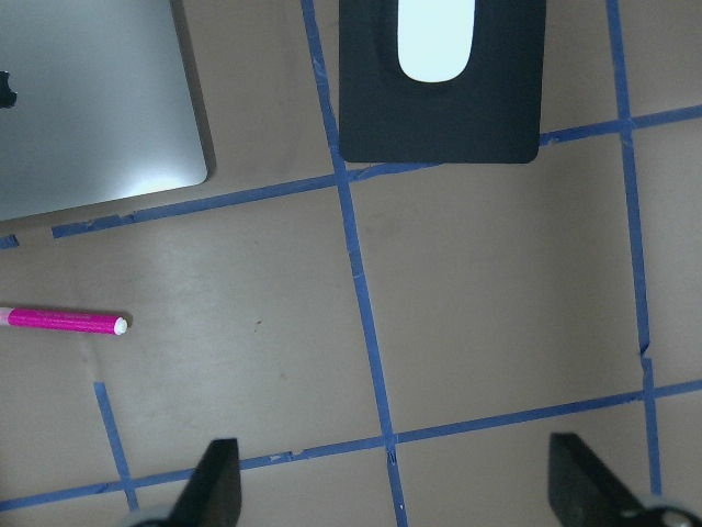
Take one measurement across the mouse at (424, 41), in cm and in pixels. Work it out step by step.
Actual span ≈ 5.8 cm
Edges: (397, 41), (472, 41)
Span in pixels = 472 - 397 = 75 px
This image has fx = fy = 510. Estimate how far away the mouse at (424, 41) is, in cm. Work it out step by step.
Depth = focal length × actual span / span in pixels = 510 × 5.8 / 75 = 39.4 cm
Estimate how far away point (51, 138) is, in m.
0.412
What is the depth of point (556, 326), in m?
0.445
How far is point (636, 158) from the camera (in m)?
0.422
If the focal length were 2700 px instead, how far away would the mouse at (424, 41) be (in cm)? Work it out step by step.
Depth = focal length × actual span / span in pixels = 2700 × 5.8 / 75 = 208.8 cm
